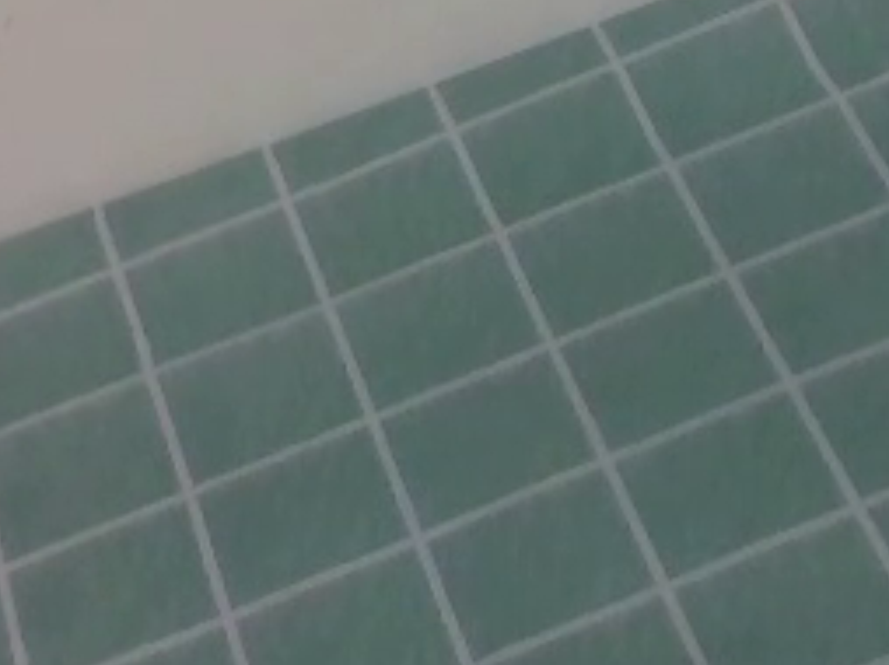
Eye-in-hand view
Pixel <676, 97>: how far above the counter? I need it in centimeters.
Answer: 0.0 centimetres
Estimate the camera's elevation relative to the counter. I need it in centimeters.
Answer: 39.7 centimetres
